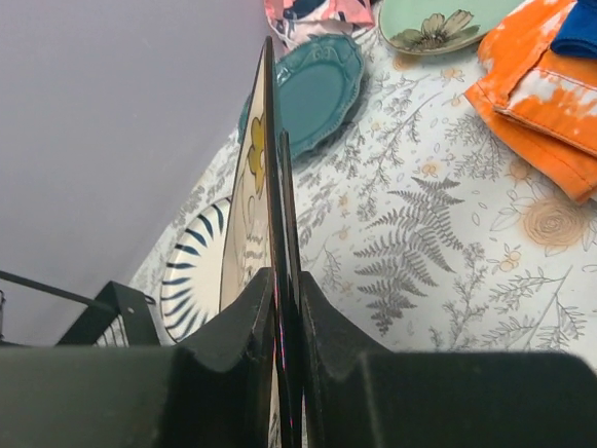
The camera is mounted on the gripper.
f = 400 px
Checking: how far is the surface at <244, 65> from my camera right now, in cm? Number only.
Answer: 63.8
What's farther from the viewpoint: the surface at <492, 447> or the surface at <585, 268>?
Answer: surface at <585, 268>
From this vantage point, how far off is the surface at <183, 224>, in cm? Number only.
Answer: 61.3
